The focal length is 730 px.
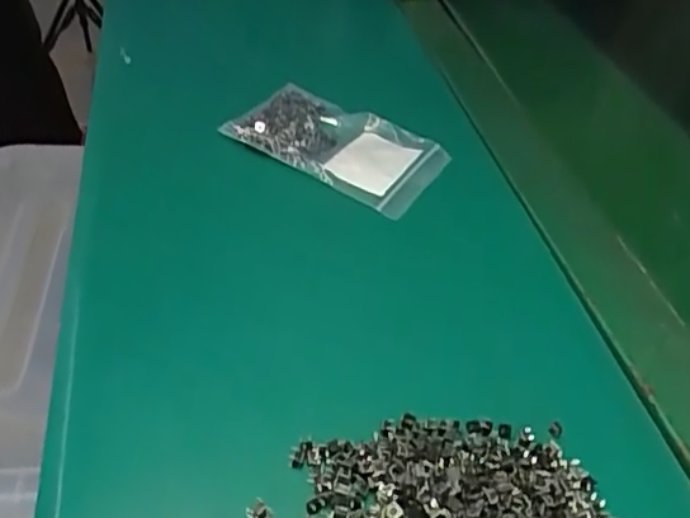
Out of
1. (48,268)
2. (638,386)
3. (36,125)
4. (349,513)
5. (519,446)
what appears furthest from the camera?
(36,125)

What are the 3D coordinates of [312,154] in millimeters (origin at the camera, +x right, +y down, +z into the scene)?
(-24, -77, 532)

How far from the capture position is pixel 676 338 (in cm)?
39.8

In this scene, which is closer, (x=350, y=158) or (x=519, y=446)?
(x=519, y=446)

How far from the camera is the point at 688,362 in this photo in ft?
1.26

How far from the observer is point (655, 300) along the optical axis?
0.44 meters

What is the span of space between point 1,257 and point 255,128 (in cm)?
56.3

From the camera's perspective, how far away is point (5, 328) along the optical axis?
85.0 centimetres

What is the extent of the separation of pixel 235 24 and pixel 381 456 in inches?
22.17

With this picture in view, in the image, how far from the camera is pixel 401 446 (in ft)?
1.13

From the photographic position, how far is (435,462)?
1.088ft

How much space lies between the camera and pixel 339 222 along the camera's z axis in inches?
22.24

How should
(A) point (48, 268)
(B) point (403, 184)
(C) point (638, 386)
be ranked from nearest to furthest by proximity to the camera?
(C) point (638, 386) < (B) point (403, 184) < (A) point (48, 268)

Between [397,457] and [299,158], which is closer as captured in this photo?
[397,457]

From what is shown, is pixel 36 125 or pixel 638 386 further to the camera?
pixel 36 125

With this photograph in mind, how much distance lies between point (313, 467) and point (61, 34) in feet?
6.56

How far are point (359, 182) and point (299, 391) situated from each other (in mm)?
324

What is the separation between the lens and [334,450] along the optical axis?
1.115ft

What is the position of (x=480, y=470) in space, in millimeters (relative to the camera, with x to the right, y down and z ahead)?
(62, 97, 335)

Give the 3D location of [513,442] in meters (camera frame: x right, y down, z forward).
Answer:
(0.082, 0.090, 0.357)

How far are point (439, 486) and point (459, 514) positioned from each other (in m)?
0.01

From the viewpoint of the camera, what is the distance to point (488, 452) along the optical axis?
1.132ft
